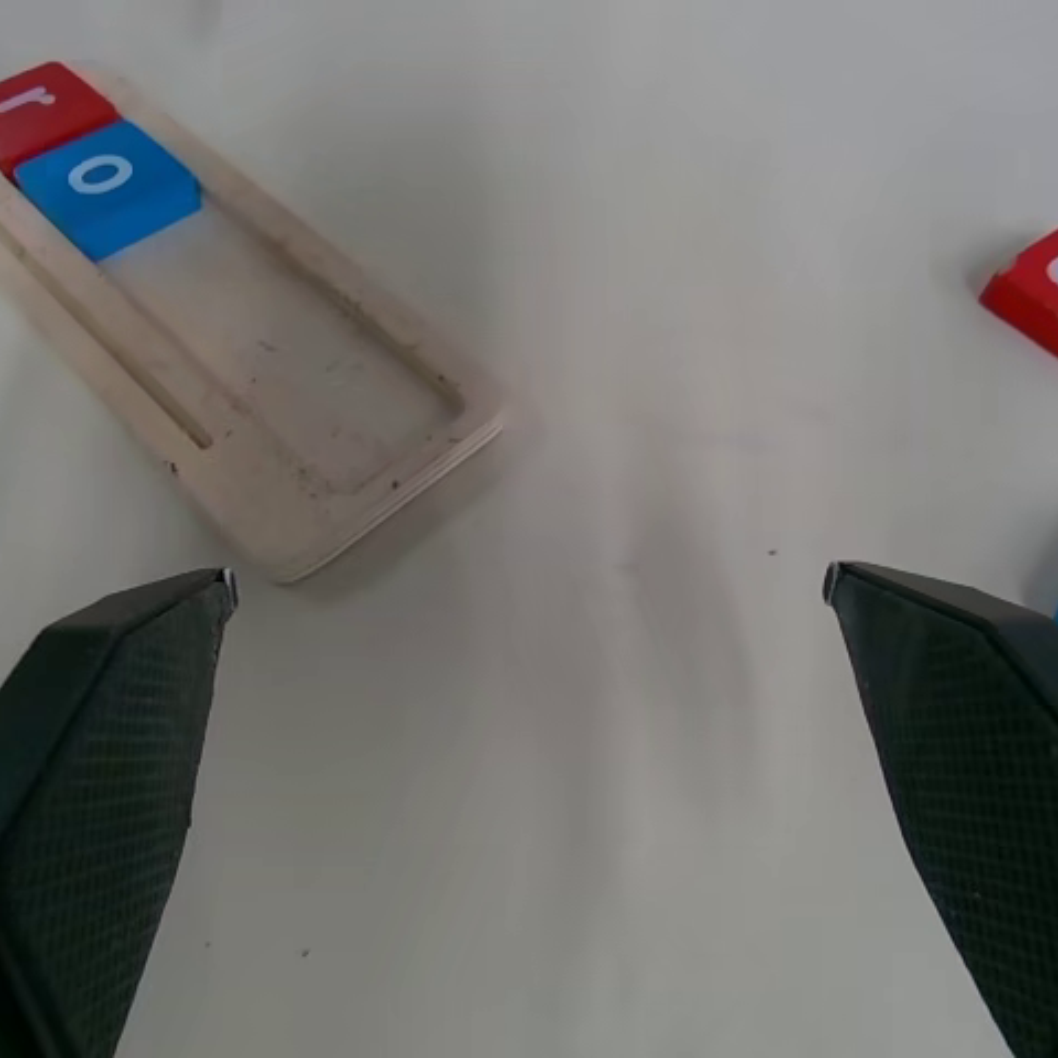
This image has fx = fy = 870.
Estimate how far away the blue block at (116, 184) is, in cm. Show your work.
Actual size ~ 3.4 cm
Opposite edges: (49, 218), (171, 157)
Size in the image = sqrt((171 - 49)**2 + (218 - 157)**2) = 136 px
Depth = focal length * actual size / size in the image = 870 * 3.4 / 136 = 21.8 cm
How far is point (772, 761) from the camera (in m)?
0.14
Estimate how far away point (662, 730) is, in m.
0.14
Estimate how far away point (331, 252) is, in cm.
20.7
